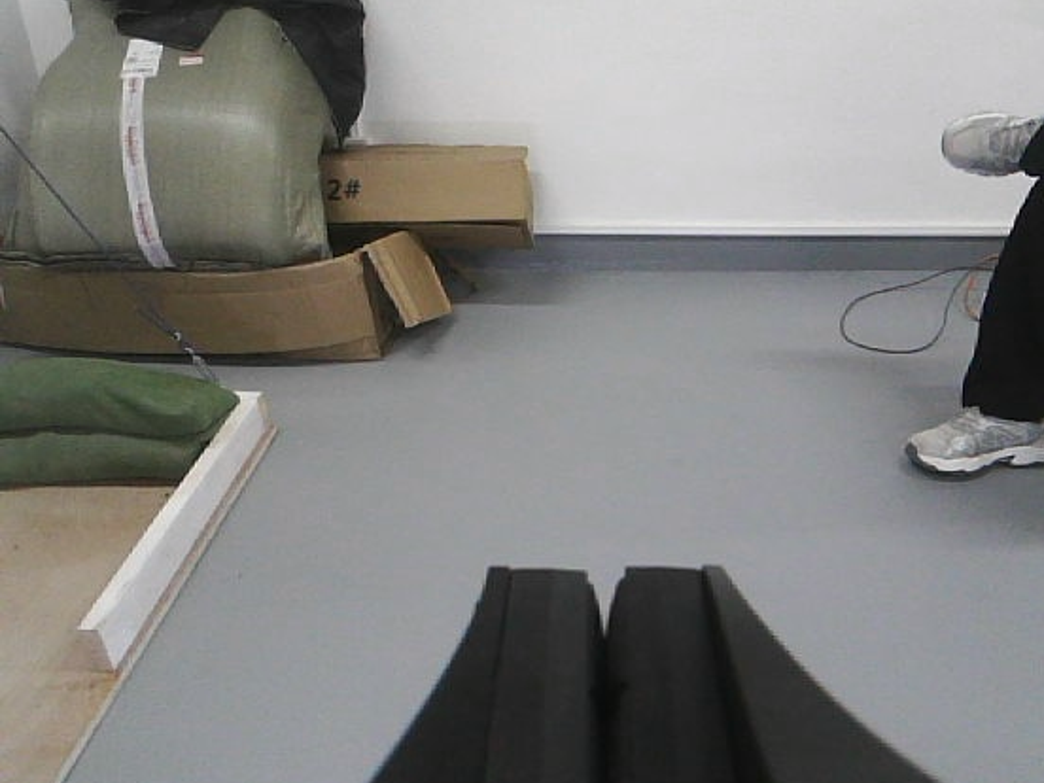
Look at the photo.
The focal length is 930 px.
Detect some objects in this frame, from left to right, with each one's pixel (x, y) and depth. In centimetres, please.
green fabric bag: [63, 420]; 166.3 cm
open cardboard box: [350, 305]; 208.7 cm

